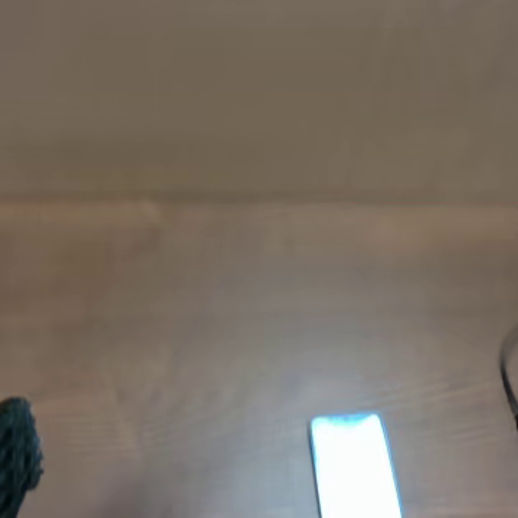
**Question:** Lateral offset direction of the phone seen at (353,465) relative to the TCP: left or right?
**Answer:** right

**Question:** how far is the phone seen at (353,465) in front of gripper along the direction its pointing
I need it in m. Roughly is fine.
**Answer:** 0.25

**Question:** Up or down in my own frame, to aim at the phone seen at (353,465)?
**Answer:** down

